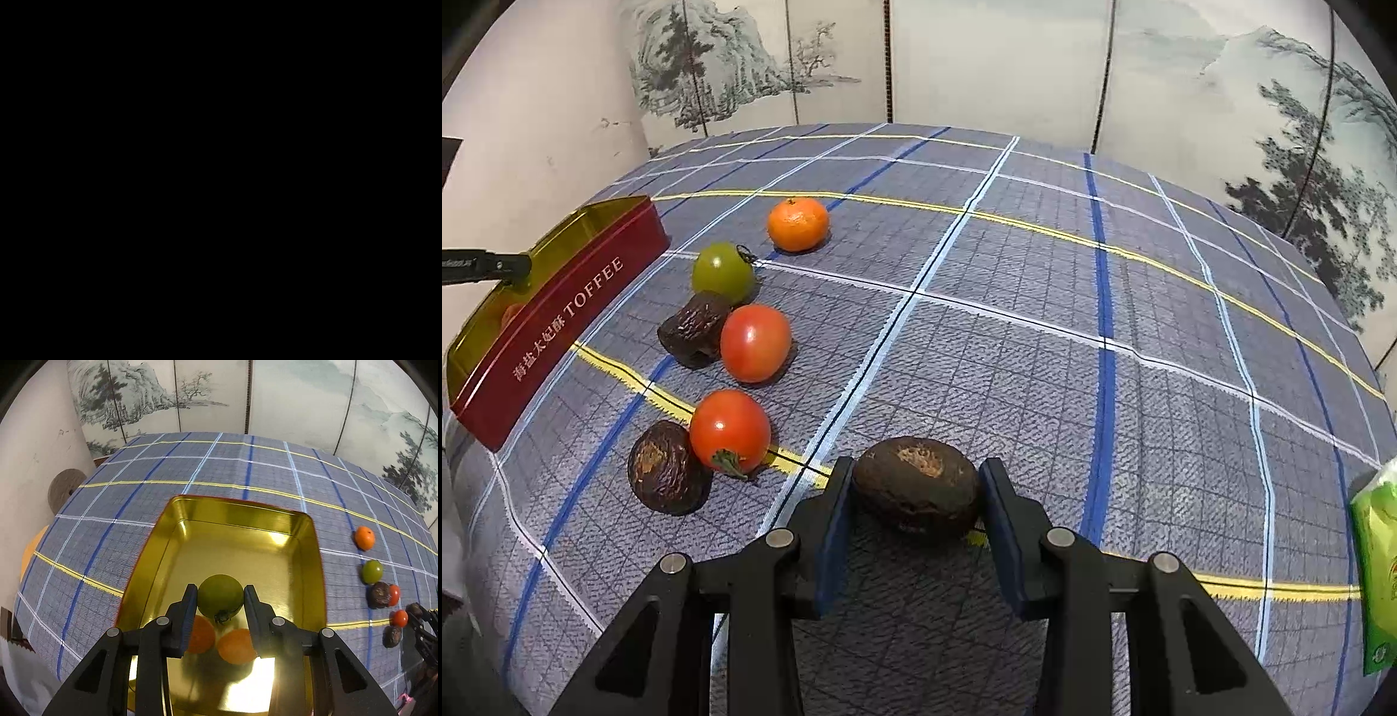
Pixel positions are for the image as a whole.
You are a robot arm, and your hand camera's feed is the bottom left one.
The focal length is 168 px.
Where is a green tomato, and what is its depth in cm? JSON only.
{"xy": [220, 596], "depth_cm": 10.9}
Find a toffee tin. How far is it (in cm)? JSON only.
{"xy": [241, 522], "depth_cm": 21.9}
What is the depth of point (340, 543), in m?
0.216
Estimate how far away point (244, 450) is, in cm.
37.6
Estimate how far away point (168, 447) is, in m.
0.395
